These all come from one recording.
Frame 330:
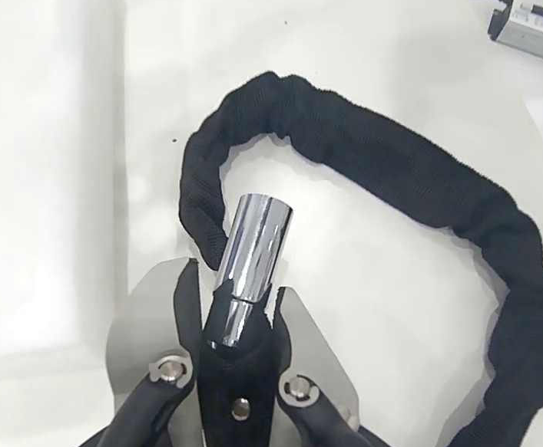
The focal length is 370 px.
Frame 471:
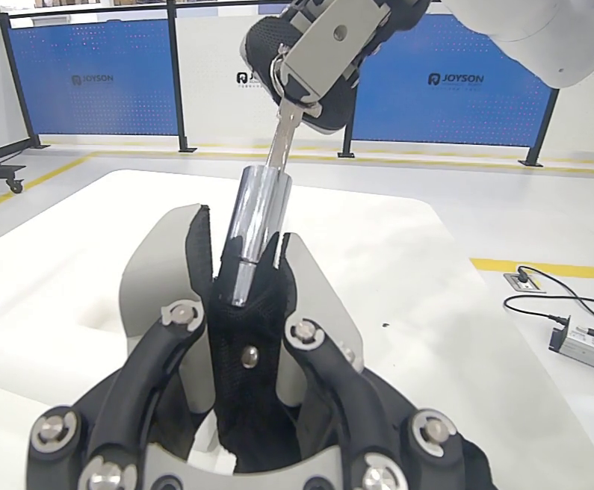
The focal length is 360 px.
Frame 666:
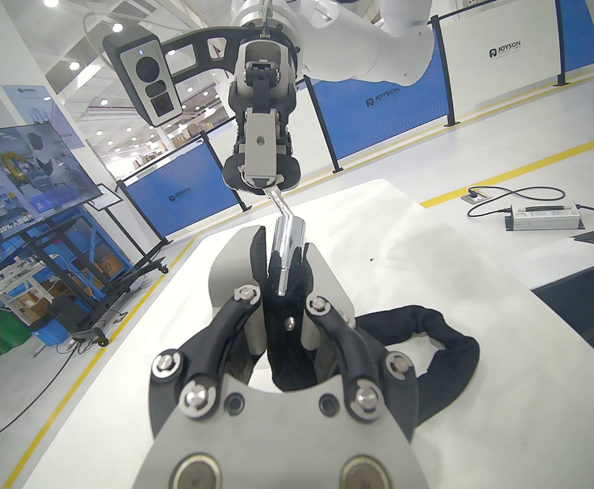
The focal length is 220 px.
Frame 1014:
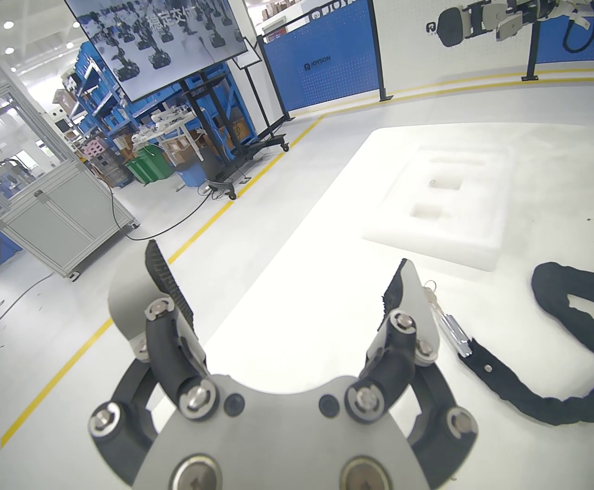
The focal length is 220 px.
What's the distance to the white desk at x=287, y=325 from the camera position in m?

0.342

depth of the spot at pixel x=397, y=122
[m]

2.153

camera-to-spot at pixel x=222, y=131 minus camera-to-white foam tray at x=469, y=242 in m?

2.383

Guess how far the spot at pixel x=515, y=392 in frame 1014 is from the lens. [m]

0.191

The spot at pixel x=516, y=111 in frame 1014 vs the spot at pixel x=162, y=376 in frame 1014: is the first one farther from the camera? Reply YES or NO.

YES.

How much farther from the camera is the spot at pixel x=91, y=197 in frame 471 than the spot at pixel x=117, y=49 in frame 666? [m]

0.408

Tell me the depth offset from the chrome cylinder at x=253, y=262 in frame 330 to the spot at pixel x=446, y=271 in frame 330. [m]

0.062

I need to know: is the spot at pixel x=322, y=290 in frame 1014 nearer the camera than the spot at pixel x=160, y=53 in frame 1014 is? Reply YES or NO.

YES.

